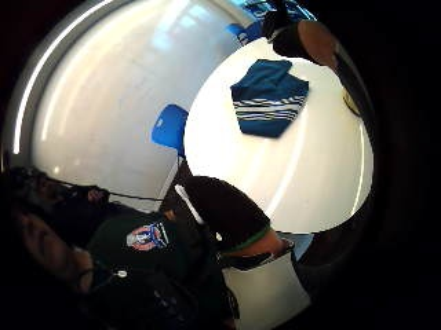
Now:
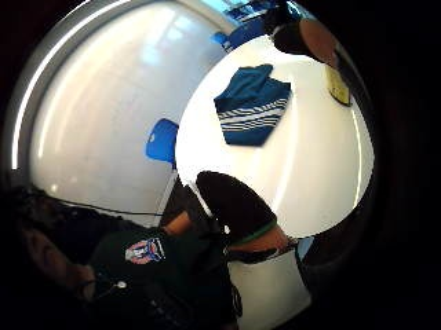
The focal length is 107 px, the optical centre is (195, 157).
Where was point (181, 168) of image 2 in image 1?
[192, 151]
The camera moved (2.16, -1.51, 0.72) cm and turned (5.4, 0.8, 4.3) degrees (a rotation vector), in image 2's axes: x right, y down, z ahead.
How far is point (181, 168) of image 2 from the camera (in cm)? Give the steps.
Same point in image 1: (192, 151)
Lens distortion: small
Corrected for the turn = (192, 151) rotated by (-5.4, -0.8, -4.3) degrees = (190, 161)
Shift in x = 190 - 181 = 9 px, too small to triangulate
Depth by eye ≈ 24.6 cm
